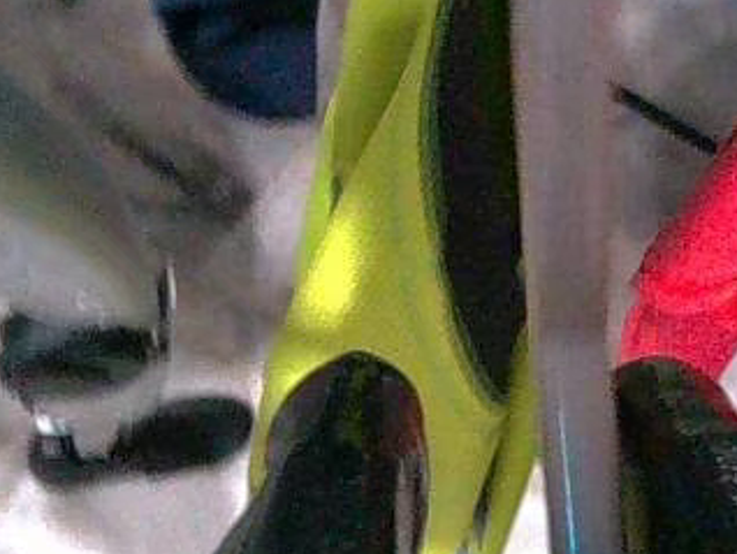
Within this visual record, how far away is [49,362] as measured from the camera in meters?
0.501

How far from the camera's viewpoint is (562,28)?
71mm

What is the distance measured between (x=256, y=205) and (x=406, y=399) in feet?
2.749

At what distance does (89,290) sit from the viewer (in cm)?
46.5

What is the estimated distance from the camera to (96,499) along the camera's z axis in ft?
2.540

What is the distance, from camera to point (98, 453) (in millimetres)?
756

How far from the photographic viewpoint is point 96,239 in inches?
17.90

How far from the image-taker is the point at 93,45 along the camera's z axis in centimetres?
98.9

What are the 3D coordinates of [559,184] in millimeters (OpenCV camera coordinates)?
(15, -7, 73)

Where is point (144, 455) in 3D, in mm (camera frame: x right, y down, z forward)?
(-182, 147, 766)

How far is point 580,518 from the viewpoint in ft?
0.241

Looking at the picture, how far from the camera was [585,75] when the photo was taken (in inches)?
2.81

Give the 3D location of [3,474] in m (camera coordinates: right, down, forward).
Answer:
(-0.302, 0.165, 0.782)
